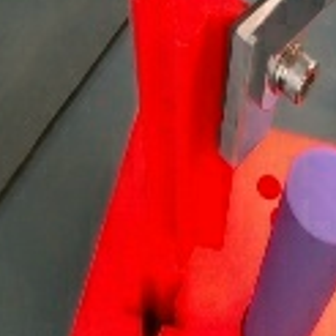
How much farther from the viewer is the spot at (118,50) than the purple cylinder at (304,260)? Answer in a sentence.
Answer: Along the optical axis, the spot at (118,50) is offset behind the purple cylinder at (304,260) by 25.7 centimeters.
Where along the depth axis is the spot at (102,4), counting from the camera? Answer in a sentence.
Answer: The spot at (102,4) sits 40.5 centimeters from the camera.
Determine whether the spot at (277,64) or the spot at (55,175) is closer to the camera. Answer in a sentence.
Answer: Checking the spot at (277,64) against the spot at (55,175), the one with less depth is the spot at (277,64).
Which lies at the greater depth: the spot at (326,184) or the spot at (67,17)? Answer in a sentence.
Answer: Seen from the camera, of the spot at (326,184) and the spot at (67,17) the further one is the spot at (67,17).
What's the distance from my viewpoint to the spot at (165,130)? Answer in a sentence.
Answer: The spot at (165,130) has a depth from the camera of 13.7 centimeters.
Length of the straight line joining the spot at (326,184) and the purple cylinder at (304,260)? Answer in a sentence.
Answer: The spot at (326,184) and the purple cylinder at (304,260) are 2.3 centimeters apart.
